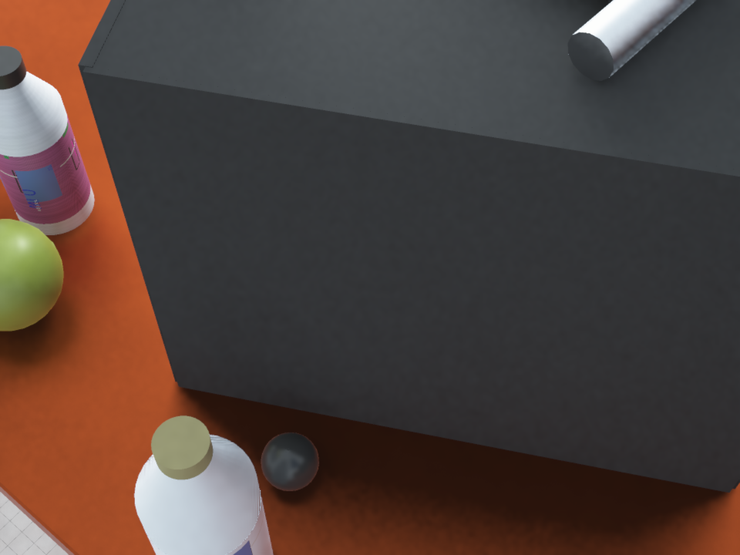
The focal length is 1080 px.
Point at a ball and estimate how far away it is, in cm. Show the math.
Location: (290, 462)
Edge pixels: (290, 432), (290, 490)
Apparent span = 490 − 432 = 58 px
True span ≈ 3.9 cm
Distance = focal length × true span / apparent span = 1080 × 3.9 / 58 = 72.6 cm
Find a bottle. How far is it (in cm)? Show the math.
Location: (200, 494)
Edge pixels: (136, 485), (258, 485)
Apparent span = 258 − 136 = 122 px
True span ≈ 6.7 cm
Distance = focal length × true span / apparent span = 1080 × 6.7 / 122 = 59.3 cm
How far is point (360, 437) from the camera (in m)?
0.775
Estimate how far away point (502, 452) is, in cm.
76.9
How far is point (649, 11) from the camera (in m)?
0.518
